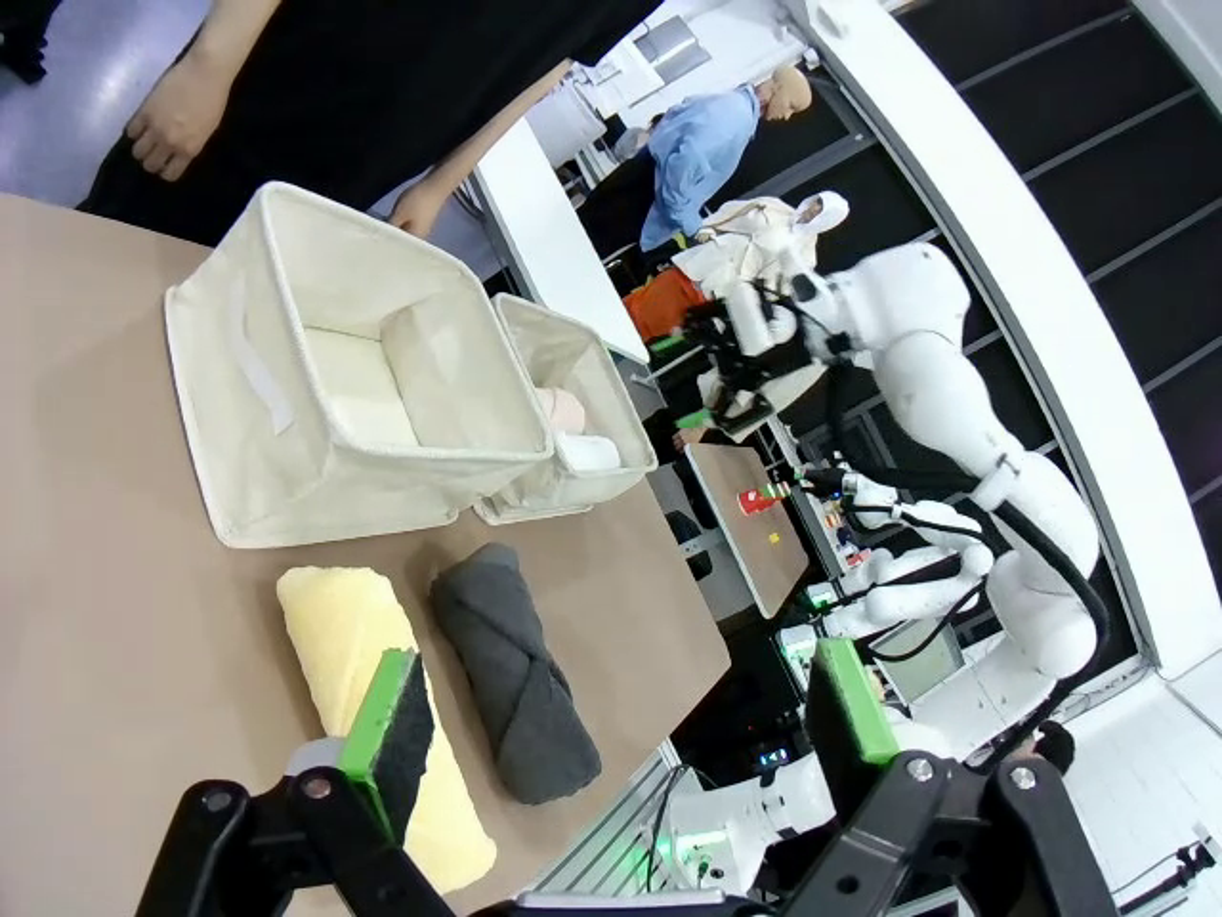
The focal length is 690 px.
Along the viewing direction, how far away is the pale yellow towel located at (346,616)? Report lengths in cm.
40.2 centimeters
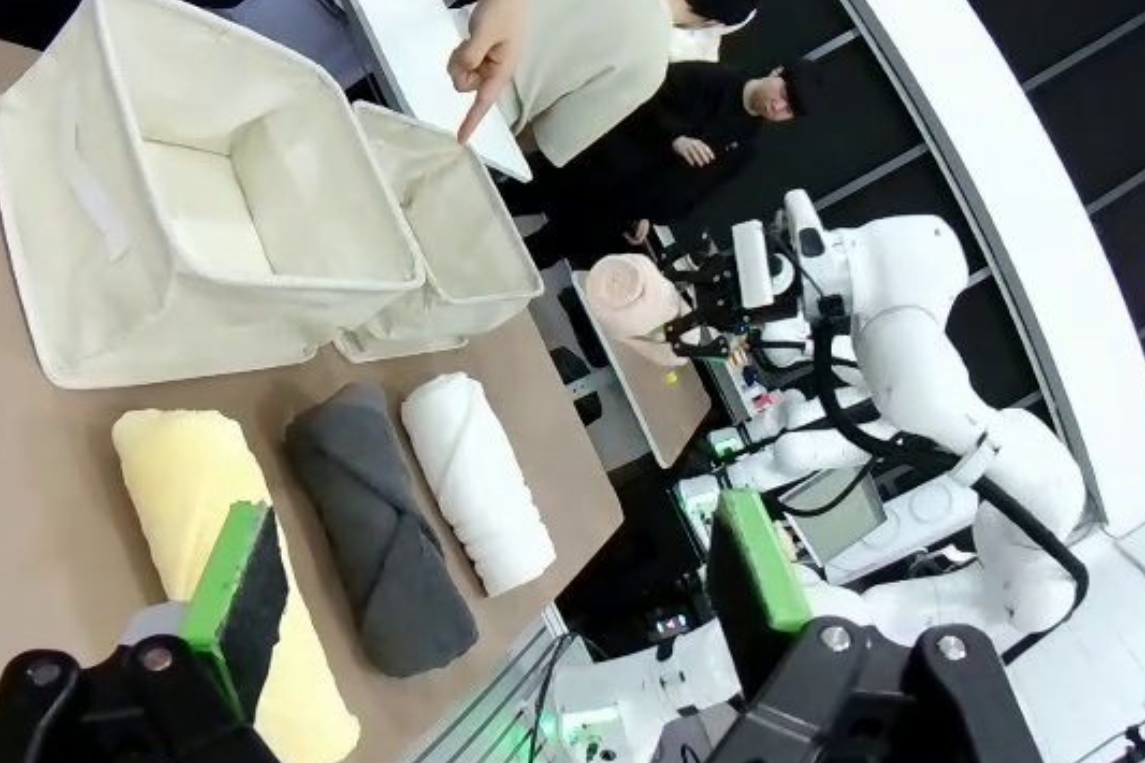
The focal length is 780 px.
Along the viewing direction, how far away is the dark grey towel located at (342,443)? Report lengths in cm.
53.4 centimeters
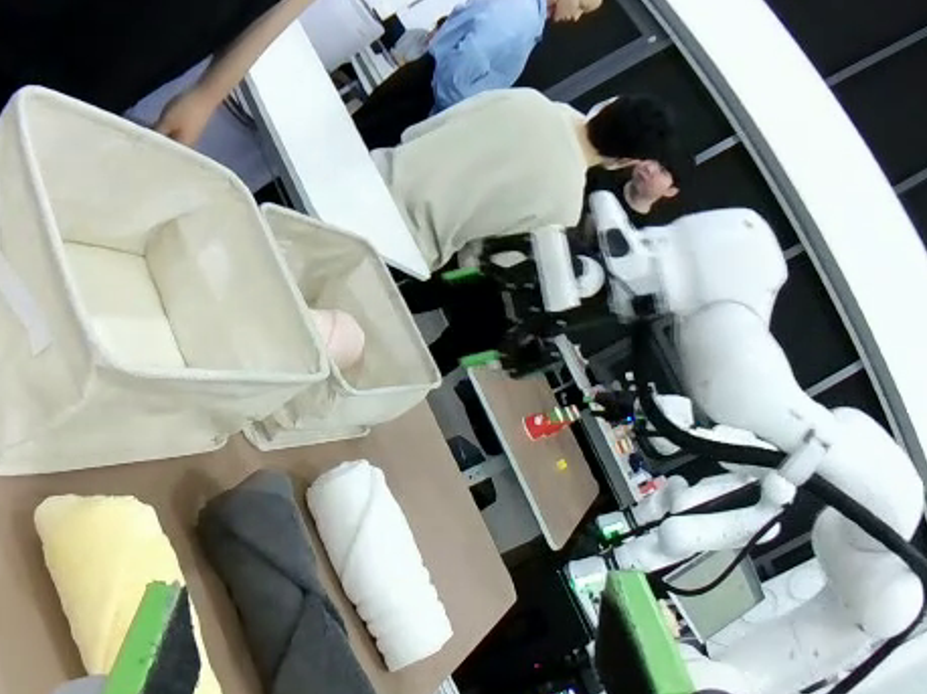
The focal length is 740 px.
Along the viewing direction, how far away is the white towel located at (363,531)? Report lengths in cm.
69.3 centimeters
